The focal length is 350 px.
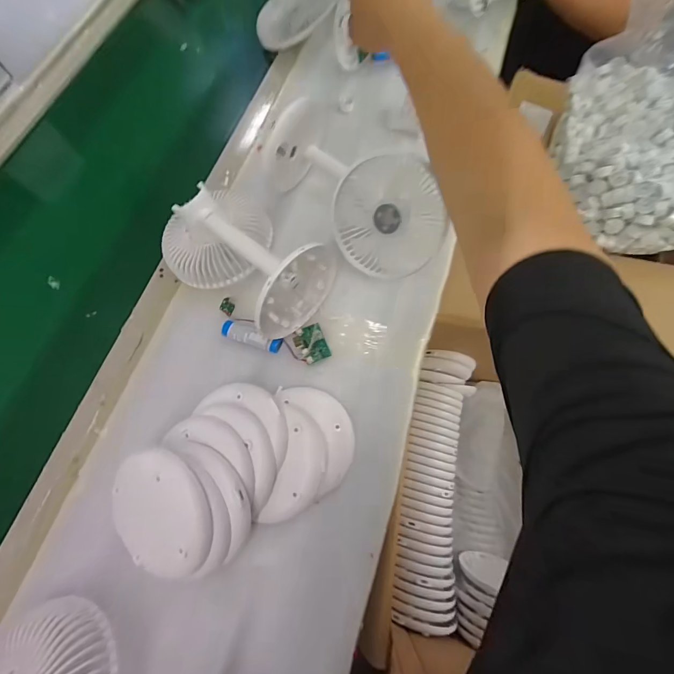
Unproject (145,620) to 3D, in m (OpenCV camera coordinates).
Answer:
(-0.172, 0.255, 0.312)

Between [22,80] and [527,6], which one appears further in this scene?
[527,6]

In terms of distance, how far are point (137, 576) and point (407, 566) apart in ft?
1.06

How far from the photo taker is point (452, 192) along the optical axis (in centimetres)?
28.6

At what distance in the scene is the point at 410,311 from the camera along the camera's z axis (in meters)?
0.40

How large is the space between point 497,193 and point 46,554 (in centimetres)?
50.4

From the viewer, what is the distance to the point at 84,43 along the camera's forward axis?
0.58 metres

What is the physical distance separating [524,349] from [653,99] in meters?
0.62

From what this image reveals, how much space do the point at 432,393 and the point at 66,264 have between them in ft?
2.03

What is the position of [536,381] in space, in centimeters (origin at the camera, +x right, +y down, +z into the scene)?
(11.1, 2.5, 19.2)

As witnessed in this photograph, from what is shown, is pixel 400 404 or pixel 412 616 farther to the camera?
pixel 412 616

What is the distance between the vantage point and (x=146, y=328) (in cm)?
40.7

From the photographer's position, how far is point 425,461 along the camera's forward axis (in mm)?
521

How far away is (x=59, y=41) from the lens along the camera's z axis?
0.56 m

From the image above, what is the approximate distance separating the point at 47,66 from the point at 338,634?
34.69 inches

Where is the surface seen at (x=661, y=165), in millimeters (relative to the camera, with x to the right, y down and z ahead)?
(443, -234, 472)

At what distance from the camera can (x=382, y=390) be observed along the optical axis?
1.277ft

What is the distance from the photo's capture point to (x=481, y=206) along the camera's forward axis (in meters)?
0.26

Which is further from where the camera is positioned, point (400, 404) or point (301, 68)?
point (301, 68)

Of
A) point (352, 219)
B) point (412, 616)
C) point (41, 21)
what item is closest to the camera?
point (352, 219)

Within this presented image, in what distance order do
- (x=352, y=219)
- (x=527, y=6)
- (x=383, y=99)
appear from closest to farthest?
(x=352, y=219), (x=383, y=99), (x=527, y=6)

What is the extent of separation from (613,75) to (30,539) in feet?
3.17

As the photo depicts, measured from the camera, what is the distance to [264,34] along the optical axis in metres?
0.55
